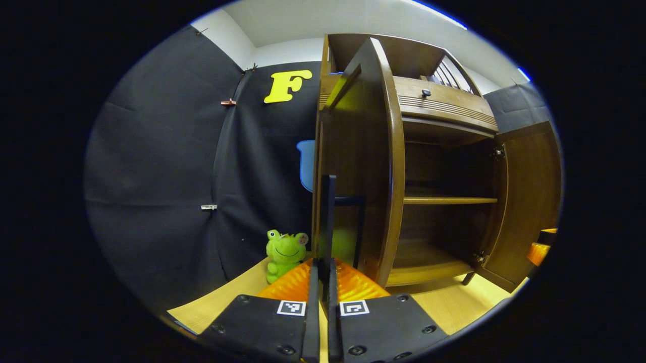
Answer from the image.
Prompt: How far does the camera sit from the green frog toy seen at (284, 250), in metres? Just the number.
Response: 0.496

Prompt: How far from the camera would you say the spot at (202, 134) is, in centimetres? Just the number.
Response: 66.1

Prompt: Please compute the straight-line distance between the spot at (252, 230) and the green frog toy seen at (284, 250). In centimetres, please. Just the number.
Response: 51.1

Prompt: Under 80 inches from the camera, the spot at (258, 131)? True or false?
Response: true

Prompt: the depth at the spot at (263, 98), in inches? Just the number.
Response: 35.1

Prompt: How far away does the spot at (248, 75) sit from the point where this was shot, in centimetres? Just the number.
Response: 90.0

